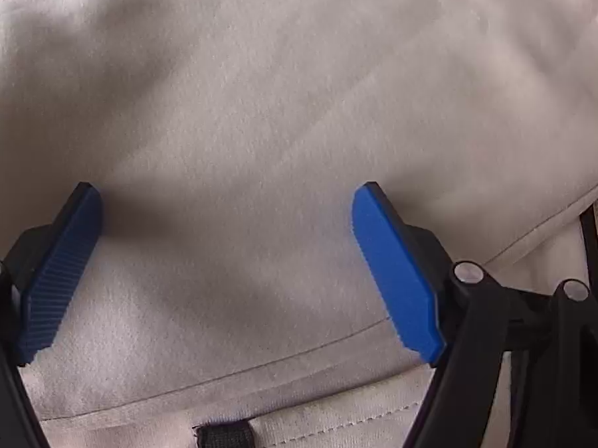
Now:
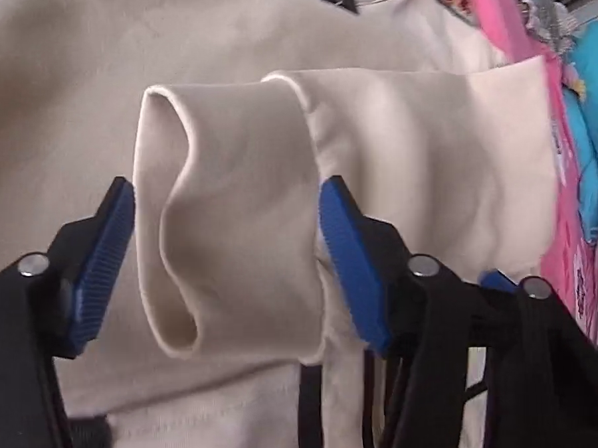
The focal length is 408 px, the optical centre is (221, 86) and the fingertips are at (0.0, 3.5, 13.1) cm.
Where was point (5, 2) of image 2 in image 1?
[87, 8]
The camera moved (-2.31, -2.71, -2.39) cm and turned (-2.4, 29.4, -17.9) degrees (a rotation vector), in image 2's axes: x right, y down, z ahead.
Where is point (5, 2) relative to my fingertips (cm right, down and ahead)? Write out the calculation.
Match in image 1: (87, 8)
Lens distortion: too large to triangulate
Estimated depth ≈ 12.3 cm
Right of the camera ≈ -7.4 cm
Down from the camera ≈ -2.9 cm
From the fingertips = (right, down, depth) - fingertips = (-7.4, -2.9, 12.3) - (0.0, 3.5, 13.1) = (-7.4, -6.4, -0.8) cm
If I closed now, would that point be between the fingertips? no
